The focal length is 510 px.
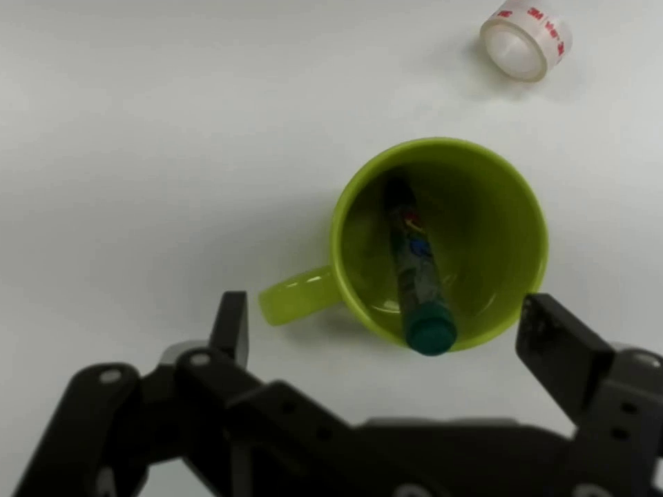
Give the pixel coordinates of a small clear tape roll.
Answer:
[546, 33]

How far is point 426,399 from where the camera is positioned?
293mm

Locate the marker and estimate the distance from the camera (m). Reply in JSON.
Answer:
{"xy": [421, 284], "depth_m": 0.202}

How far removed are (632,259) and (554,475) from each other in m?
0.265

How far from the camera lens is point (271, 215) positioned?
28.9 centimetres

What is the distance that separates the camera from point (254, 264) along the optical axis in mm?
288

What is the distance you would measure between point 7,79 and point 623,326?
1.248 ft

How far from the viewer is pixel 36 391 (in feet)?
0.916

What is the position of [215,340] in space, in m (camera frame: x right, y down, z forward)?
(-0.029, 0.023, 0.125)

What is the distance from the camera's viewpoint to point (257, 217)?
0.289 metres

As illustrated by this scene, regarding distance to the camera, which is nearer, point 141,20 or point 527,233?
point 527,233

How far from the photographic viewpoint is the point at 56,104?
282 millimetres

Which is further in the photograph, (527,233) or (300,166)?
(300,166)

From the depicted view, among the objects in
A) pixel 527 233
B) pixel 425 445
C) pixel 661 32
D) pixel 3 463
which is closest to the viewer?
pixel 425 445

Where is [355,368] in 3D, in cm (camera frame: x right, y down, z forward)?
(1.3, 6.9, 29.1)

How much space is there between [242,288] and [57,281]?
0.107 m

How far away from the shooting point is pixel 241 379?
0.105 metres

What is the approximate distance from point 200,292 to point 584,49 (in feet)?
0.850

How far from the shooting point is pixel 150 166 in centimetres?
28.5
